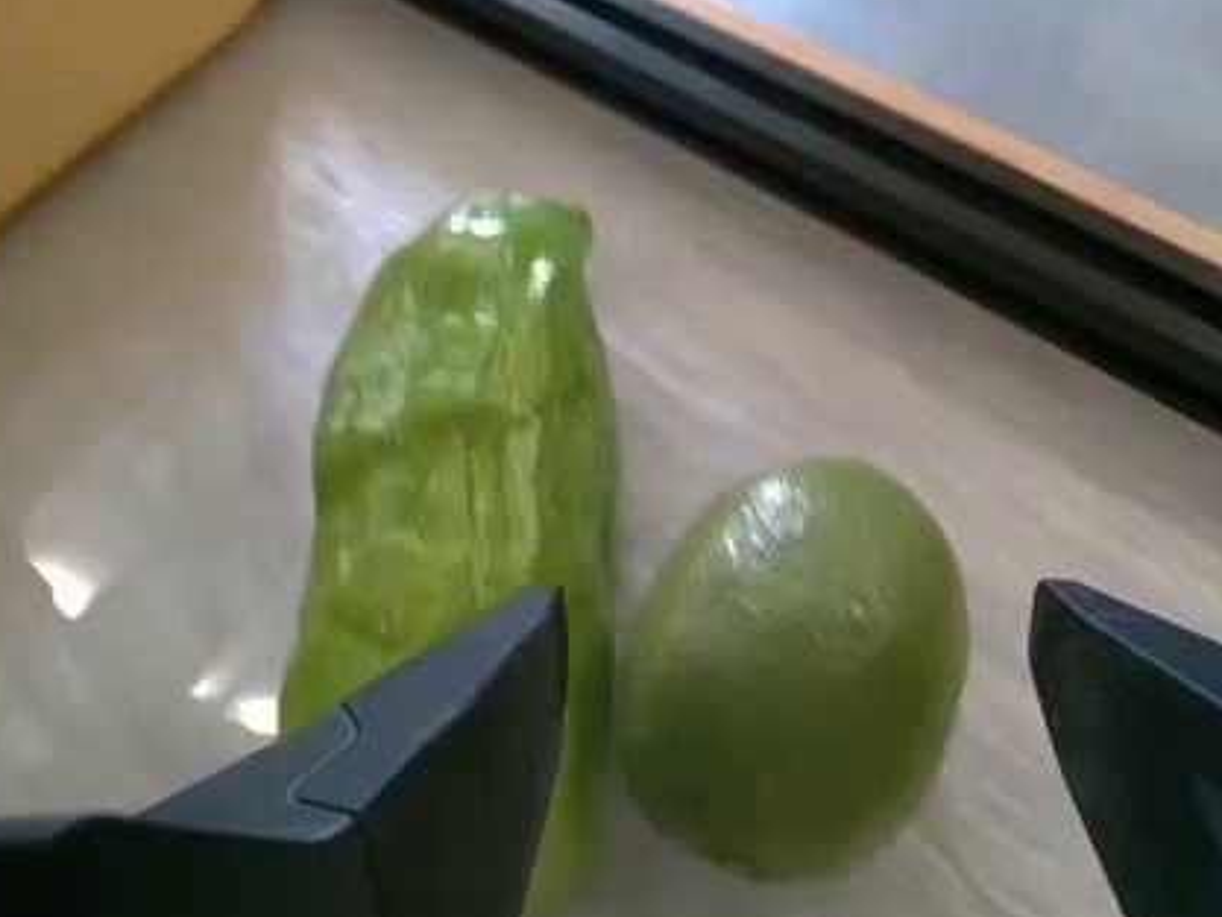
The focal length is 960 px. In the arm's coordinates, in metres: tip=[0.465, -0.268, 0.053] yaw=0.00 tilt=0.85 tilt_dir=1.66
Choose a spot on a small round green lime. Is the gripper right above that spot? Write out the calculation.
Small round green lime: pixel (795, 675)
Spot straight below the gripper: (817, 626)
Error right in the image ≈ -0.003 m
Error up in the image ≈ -0.006 m
Image right, in the arm's axes = (cos(yaw), sin(yaw)) = (cos(0.00), sin(0.00)) = (1.000, 0.000)
Image up, in the arm's axes = (-sin(yaw), cos(yaw)) = (0.000, 1.000)
Move = error right × image right + error up × image up = -0.003 × (1.000, 0.000) + (-0.006) × (0.000, 1.000) = (-0.003, -0.006) m
Goal = tip + move = (0.465, -0.268) + (-0.003, -0.006) = (0.462, -0.274) m
Length of the move = √((-0.003)² + (-0.006)²) = 0.007 m
Lined up (within 0.02 m)? 0.007 < 0.02, so yes
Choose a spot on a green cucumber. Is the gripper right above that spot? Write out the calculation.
Green cucumber: pixel (461, 487)
Spot straight below the gripper: (817, 626)
Error right in the image ≈ -0.049 m
Error up in the image ≈ 0.024 m
Image right, in the arm's axes = (cos(yaw), sin(yaw)) = (cos(0.00), sin(0.00)) = (1.000, 0.000)
Image up, in the arm's axes = (-sin(yaw), cos(yaw)) = (0.000, 1.000)
Move = error right × image right + error up × image up = -0.049 × (1.000, 0.000) + 0.024 × (0.000, 1.000) = (-0.049, 0.024) m
Goal = tip + move = (0.465, -0.268) + (-0.049, 0.024) = (0.416, -0.244) m
Length of the move = √((-0.049)² + 0.024²) = 0.055 m
Lined up (within 0.02 m)? 0.055 ≥ 0.02, so no
